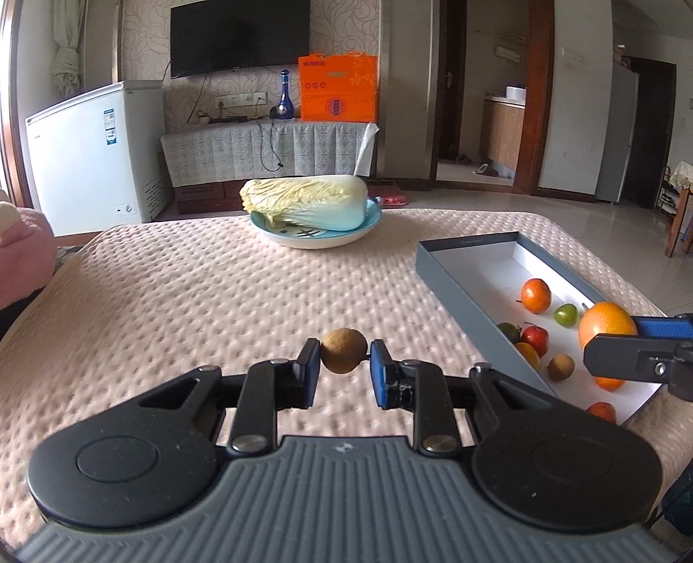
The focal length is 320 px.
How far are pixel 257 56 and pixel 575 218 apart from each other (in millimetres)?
2592

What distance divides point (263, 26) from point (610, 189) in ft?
11.406

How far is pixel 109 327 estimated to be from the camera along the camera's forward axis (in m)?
0.293

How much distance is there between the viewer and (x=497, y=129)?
2928mm

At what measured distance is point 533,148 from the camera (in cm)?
223.0

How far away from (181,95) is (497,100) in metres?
3.006

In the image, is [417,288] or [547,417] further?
[417,288]

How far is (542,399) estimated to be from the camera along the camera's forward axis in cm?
7.2

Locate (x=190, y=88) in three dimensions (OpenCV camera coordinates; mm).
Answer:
(-1053, -1246, 1752)

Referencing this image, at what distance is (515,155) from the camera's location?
2.687 metres

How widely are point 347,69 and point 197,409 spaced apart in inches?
69.02

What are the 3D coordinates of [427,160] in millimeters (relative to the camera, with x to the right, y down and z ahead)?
(592, -797, 2183)

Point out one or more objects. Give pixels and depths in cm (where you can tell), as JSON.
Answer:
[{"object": "white freezer", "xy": [93, 151], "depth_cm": 128.9}, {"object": "blue plate", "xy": [315, 237]}, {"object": "napa cabbage", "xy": [304, 200], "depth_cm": 46.0}, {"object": "orange fruit", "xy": [606, 322], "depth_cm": 11.0}, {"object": "small brown round fruit", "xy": [344, 351], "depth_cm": 14.4}]

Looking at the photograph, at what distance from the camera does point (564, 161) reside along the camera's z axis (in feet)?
7.380

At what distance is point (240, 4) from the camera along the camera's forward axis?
1.432m

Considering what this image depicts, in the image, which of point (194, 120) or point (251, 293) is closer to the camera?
point (251, 293)

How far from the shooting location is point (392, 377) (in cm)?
11.2

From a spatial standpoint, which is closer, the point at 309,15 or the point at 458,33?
the point at 309,15
